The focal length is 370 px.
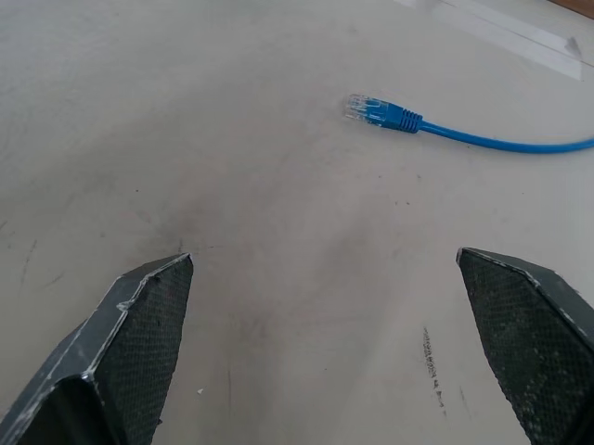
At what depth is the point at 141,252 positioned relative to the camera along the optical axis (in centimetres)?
12.6

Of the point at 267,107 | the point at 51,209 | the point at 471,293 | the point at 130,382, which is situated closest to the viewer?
the point at 130,382

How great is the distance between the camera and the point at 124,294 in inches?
2.74

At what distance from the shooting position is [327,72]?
0.677ft

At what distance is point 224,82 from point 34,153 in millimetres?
92

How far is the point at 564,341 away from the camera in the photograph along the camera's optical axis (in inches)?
2.45

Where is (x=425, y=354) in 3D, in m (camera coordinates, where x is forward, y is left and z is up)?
(0.124, -0.045, -0.045)

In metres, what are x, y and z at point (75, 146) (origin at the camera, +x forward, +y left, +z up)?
(0.149, 0.089, 0.032)

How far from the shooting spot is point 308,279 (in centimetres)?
13.3

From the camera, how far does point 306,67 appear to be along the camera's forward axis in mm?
207

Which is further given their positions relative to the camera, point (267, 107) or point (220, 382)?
point (267, 107)

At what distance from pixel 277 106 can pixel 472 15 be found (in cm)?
20.7

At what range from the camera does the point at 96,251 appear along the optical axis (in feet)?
0.405

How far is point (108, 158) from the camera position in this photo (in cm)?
14.8

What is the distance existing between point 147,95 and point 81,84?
0.100ft

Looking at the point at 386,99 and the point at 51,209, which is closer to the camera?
the point at 51,209

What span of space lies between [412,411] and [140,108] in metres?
0.163

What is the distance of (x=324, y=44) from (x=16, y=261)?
0.195m

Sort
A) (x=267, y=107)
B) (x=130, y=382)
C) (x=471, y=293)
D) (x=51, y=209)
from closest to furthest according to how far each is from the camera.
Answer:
(x=130, y=382), (x=471, y=293), (x=51, y=209), (x=267, y=107)

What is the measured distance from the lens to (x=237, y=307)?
0.121 m

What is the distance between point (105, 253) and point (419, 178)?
0.136 meters

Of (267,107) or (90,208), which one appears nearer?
(90,208)

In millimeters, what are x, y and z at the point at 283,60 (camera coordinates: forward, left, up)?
(207, 5, 93)
